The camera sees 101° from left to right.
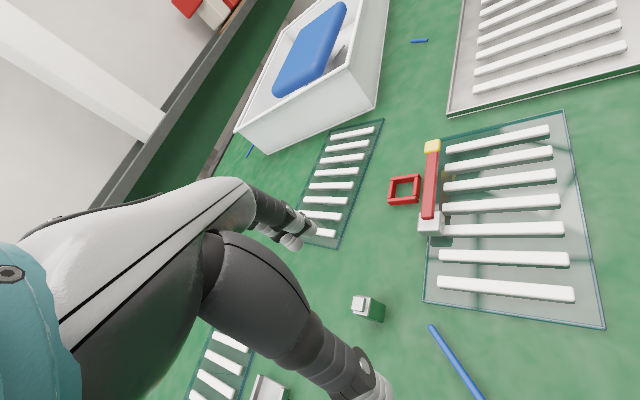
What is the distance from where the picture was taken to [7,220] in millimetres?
1411

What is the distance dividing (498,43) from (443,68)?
10.6cm

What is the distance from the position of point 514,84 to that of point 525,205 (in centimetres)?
24.7

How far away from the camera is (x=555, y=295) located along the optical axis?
0.29 metres

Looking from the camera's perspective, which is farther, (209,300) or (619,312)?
(619,312)

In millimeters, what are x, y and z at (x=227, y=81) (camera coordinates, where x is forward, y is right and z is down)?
(1707, -601, -770)

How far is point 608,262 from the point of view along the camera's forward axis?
11.17 inches

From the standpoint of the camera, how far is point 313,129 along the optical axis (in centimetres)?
79.5

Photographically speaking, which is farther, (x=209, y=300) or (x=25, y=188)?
(x=25, y=188)

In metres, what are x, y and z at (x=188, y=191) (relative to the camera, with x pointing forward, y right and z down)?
(0.096, -0.048, -0.003)

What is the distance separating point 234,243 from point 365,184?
50.7cm

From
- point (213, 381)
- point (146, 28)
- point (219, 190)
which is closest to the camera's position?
point (219, 190)

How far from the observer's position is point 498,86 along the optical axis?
0.47 metres

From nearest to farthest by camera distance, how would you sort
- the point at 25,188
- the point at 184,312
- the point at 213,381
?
the point at 184,312
the point at 213,381
the point at 25,188

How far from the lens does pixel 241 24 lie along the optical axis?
1837 millimetres

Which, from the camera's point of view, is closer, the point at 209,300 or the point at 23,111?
the point at 209,300

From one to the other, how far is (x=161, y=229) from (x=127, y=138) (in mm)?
2267

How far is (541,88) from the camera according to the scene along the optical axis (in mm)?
413

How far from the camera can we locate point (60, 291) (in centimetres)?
4.6

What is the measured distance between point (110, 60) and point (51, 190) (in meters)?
0.96

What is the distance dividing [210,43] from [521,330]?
248.8cm

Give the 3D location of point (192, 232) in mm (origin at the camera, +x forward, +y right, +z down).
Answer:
(76, -37, 9)

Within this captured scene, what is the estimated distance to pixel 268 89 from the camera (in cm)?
101.3
